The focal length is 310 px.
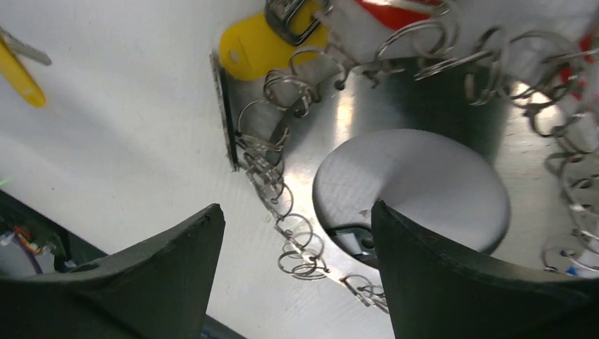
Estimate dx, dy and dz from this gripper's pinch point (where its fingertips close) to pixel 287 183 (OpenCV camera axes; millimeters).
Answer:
(-4, -9, 13)

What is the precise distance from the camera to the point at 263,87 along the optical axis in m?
0.131

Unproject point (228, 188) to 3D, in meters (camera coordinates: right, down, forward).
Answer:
(-0.041, 0.013, 0.183)

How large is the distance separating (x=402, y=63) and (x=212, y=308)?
0.286 meters

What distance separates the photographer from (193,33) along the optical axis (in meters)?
0.131

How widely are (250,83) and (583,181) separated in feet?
0.434

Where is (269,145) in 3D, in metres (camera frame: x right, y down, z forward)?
(-0.014, -0.011, 0.149)

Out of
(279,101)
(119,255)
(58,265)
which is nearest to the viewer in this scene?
(119,255)

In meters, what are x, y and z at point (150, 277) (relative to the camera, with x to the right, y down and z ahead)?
(-0.037, 0.028, 0.076)

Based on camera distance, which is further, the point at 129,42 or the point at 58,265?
the point at 58,265

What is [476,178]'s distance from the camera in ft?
0.403

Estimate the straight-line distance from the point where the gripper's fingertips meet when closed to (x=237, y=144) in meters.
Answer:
0.041

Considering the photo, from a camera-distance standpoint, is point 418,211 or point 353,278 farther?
point 353,278

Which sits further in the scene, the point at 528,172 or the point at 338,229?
the point at 338,229

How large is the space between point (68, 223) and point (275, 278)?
0.241 meters

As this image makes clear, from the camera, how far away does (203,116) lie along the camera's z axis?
0.158 metres

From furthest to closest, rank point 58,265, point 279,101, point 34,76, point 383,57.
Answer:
point 58,265 → point 34,76 → point 279,101 → point 383,57

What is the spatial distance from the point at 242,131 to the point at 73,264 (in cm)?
37.3

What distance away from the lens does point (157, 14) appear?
0.132 meters

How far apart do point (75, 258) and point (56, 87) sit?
274 millimetres

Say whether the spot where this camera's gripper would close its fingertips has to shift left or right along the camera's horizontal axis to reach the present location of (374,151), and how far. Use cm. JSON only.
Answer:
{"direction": "right", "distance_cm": 3.5}

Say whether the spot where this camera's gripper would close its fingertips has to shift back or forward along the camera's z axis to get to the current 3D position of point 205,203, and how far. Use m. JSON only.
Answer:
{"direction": "forward", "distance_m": 0.050}

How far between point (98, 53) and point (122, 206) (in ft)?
0.431

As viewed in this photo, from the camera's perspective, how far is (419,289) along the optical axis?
0.292 ft

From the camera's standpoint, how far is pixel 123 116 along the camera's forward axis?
0.593 feet

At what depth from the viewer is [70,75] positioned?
0.584 ft

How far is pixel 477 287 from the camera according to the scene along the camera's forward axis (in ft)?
0.198
